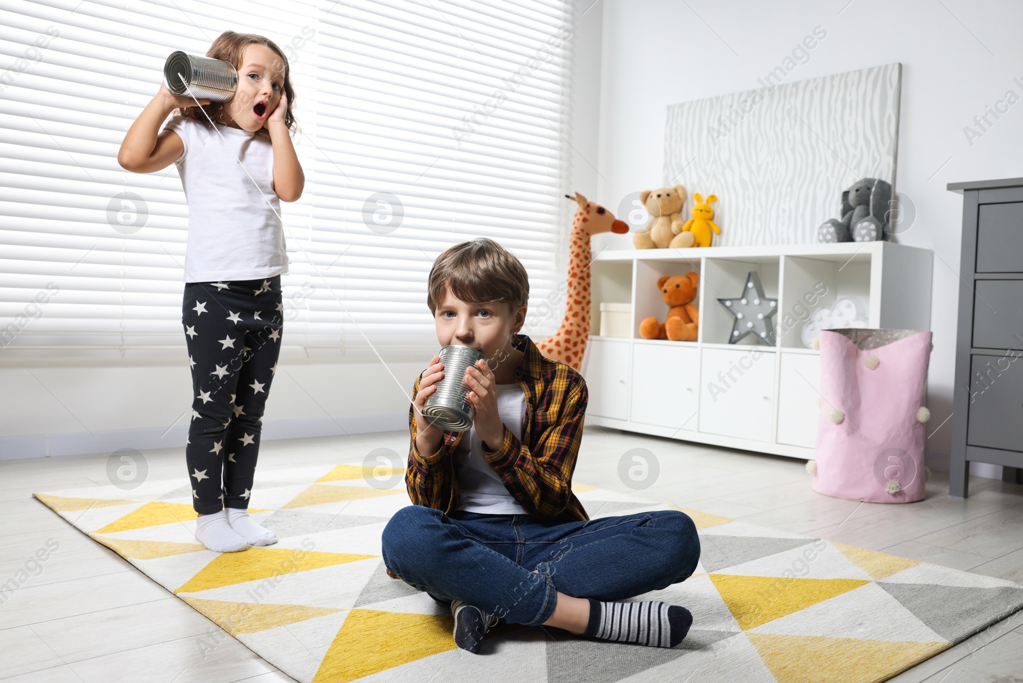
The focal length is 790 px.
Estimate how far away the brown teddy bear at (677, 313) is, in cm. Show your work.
Edge pixels: (670, 276), (670, 340)
Real size ≈ 24.0 cm
Size in pixels = 340 - 276 = 64 px
Depth = focal length × real size / size in pixels = 790 × 24.0 / 64 = 296.2 cm
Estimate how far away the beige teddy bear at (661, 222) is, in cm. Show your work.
Edge pixels: (664, 187), (664, 248)
Real size ≈ 24.0 cm
Size in pixels = 248 - 187 = 61 px
Depth = focal length × real size / size in pixels = 790 × 24.0 / 61 = 310.8 cm
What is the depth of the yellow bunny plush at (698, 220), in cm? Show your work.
Edge pixels: (698, 192), (698, 247)
Real size ≈ 21.0 cm
Size in pixels = 247 - 192 = 55 px
Depth = focal length × real size / size in pixels = 790 × 21.0 / 55 = 301.6 cm
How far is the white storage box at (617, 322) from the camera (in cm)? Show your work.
Edge pixels: (615, 302), (615, 337)
Real size ≈ 13.7 cm
Size in pixels = 337 - 302 = 35 px
Depth = focal length × real size / size in pixels = 790 × 13.7 / 35 = 309.2 cm
